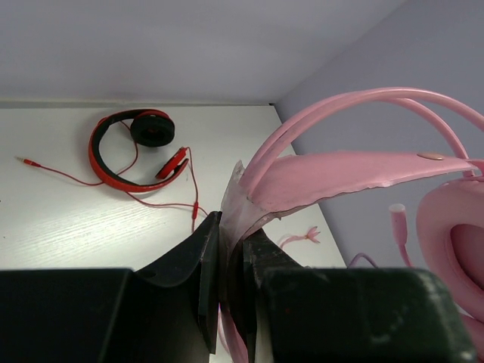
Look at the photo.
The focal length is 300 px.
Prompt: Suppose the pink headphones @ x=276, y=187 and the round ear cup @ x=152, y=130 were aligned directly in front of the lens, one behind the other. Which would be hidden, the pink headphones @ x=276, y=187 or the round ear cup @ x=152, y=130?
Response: The round ear cup.

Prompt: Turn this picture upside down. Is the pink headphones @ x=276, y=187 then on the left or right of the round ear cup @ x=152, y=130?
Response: Left.

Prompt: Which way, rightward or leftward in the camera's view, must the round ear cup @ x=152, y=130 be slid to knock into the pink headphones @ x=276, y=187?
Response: Rightward.

